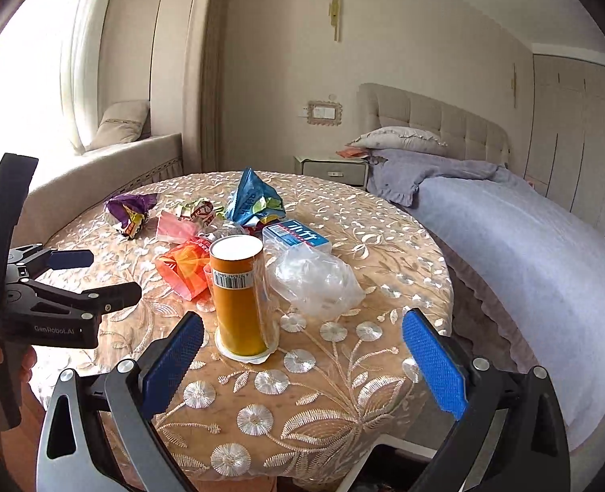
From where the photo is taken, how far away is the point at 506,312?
0.561m

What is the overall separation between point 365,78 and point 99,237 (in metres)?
2.012

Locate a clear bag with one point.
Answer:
[311,277]

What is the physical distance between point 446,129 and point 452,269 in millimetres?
1590

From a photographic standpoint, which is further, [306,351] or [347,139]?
[347,139]

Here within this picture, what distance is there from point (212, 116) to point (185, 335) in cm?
157.9

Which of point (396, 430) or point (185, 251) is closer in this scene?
point (396, 430)

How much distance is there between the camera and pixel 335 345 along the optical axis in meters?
0.192

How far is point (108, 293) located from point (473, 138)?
2.689 m

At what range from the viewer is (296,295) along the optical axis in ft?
0.707

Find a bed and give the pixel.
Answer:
(523, 239)

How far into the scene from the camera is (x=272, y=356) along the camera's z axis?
0.593ft

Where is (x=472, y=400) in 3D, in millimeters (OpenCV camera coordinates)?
(49, 44, 47)

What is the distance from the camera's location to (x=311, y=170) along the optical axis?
5.155 feet

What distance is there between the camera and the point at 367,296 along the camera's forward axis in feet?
0.823

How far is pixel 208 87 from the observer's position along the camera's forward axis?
1.134m

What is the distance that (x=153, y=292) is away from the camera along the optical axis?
233 mm

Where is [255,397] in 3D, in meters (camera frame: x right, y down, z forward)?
(-0.033, 0.105, 0.146)

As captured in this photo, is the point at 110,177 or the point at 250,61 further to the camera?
the point at 250,61
